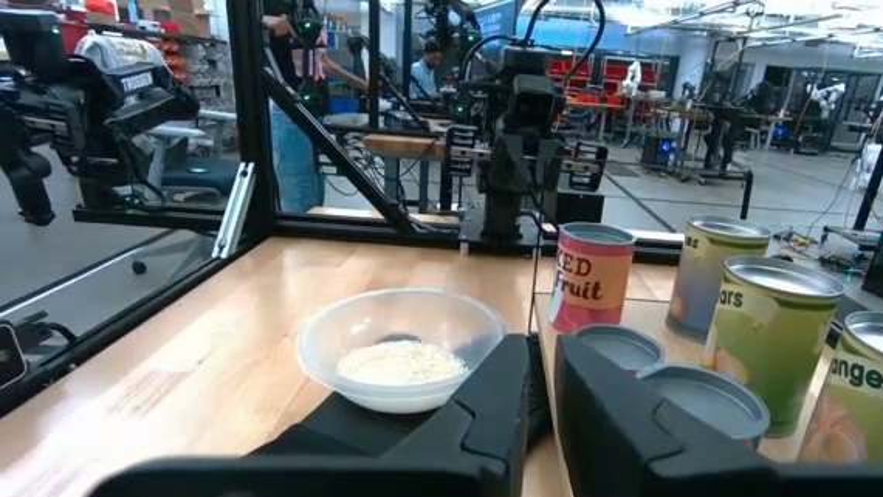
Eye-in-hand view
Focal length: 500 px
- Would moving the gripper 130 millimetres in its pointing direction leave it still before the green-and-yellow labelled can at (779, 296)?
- Yes.
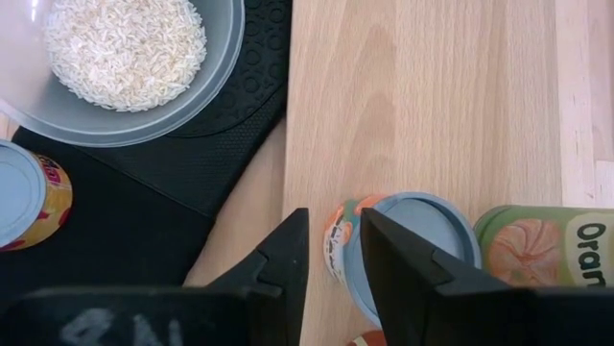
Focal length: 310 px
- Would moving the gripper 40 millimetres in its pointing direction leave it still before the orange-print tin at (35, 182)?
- Yes.
